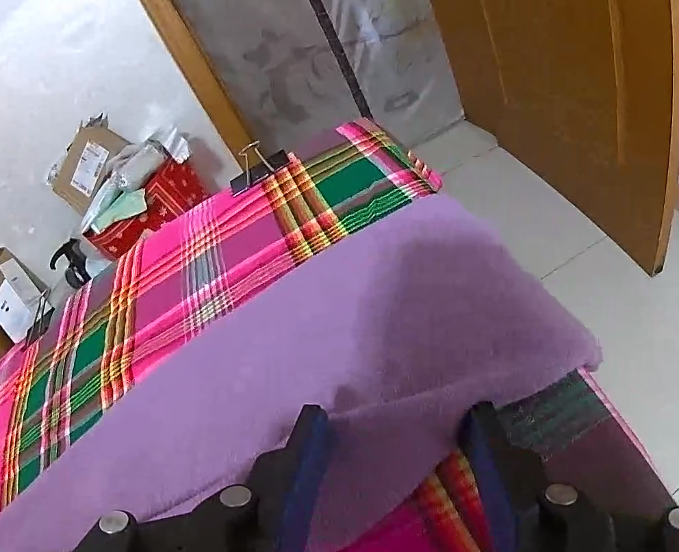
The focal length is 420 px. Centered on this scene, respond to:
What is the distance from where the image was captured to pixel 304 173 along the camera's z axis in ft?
0.904

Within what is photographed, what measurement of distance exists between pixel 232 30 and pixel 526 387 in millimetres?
1397

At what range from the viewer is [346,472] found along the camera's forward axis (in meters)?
0.120

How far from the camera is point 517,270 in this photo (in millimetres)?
153

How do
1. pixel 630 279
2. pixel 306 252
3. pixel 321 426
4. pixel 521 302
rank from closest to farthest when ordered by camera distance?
pixel 321 426, pixel 521 302, pixel 306 252, pixel 630 279

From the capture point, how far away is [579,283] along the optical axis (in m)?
0.903

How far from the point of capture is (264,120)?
136.5cm

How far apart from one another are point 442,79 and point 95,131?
123.9 centimetres

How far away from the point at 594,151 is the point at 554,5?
0.369 m

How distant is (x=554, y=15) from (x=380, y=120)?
2.810ft

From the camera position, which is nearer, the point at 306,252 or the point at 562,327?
the point at 562,327

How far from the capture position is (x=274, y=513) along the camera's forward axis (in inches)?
2.85

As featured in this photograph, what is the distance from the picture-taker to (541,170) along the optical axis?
116.8 centimetres

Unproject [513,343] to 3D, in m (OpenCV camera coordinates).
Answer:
(0.058, 0.022, 0.130)

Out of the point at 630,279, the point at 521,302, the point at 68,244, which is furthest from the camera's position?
the point at 68,244

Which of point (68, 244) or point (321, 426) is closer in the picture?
point (321, 426)

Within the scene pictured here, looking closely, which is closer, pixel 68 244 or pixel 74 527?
pixel 74 527

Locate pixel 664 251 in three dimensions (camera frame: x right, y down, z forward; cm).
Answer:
(74.8, -7.3, 76.4)

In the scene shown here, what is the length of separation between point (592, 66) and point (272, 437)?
920 millimetres

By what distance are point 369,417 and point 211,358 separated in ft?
0.289

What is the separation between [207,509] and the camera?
71mm

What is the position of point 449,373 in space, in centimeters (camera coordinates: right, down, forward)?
(3.6, 3.2, 13.1)

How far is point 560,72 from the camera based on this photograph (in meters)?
0.816
